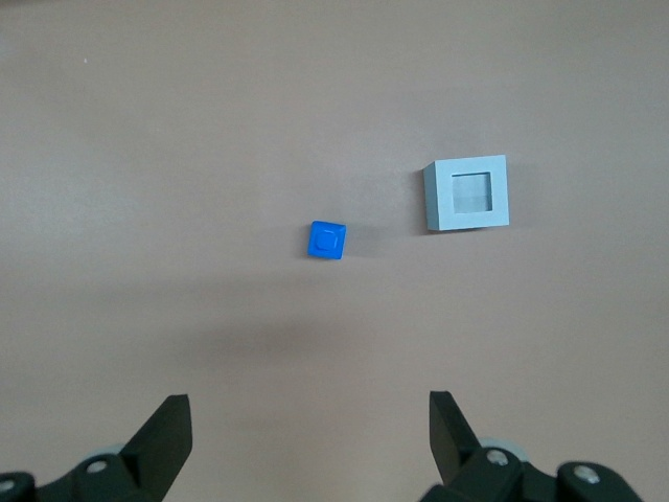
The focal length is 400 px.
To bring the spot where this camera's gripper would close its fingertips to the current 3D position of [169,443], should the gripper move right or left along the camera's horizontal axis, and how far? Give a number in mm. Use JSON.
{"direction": "left", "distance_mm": 43}

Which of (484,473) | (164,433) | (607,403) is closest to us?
(484,473)

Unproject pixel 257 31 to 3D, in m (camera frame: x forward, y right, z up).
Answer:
(0.585, -0.119, 0.322)

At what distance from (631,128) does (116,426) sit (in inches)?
35.75

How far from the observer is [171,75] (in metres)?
0.59

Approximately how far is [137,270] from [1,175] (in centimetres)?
25.0

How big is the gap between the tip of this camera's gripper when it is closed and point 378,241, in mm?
461

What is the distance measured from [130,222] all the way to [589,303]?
70.7 cm

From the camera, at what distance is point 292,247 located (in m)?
0.61

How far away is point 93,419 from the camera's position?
0.63 m

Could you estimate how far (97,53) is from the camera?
591mm

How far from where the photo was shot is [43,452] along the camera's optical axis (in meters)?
0.64

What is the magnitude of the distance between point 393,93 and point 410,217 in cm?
18.3

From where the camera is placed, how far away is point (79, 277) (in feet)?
2.02

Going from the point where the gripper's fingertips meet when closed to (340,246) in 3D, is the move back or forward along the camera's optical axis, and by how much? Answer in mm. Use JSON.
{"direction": "forward", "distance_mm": 379}

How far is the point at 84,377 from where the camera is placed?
0.63 metres

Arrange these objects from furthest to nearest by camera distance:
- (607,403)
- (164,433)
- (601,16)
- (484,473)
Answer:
(607,403), (601,16), (164,433), (484,473)

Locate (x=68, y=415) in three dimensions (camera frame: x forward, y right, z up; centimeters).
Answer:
(63.1, -42.8, -26.0)

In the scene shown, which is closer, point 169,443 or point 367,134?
point 169,443

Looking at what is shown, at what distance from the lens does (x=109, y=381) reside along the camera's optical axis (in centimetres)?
62.6

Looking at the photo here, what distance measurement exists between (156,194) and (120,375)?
0.29 meters

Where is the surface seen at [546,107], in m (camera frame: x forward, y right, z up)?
(0.587, 0.304, 0.213)

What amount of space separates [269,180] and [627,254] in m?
0.55

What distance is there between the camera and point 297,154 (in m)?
0.60

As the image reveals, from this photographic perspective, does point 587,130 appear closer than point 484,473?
No

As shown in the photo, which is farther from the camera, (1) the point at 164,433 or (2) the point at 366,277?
(2) the point at 366,277

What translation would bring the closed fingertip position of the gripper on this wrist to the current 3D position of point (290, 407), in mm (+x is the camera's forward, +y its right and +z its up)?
(470, -66, -189)
